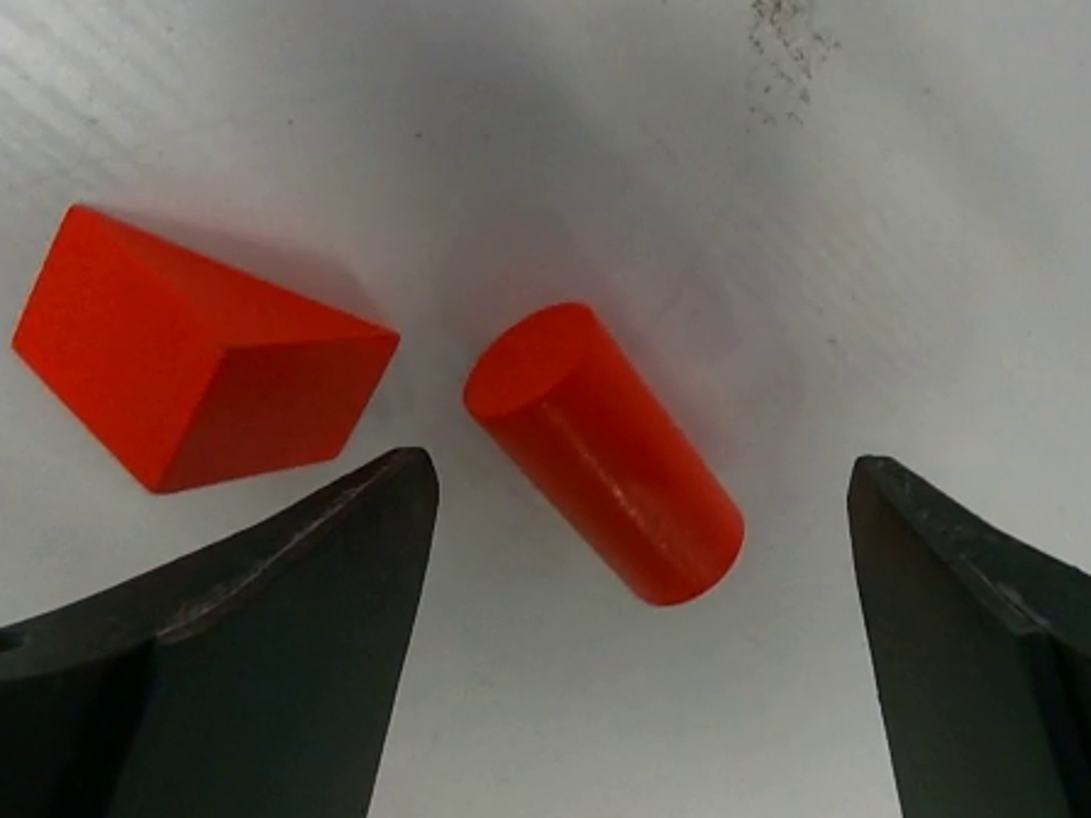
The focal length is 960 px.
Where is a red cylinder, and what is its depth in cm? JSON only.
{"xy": [606, 455], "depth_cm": 14.2}
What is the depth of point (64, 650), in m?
0.070
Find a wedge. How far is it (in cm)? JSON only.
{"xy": [194, 350], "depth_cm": 12.0}
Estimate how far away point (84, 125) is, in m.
0.123
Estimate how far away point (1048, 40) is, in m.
0.155
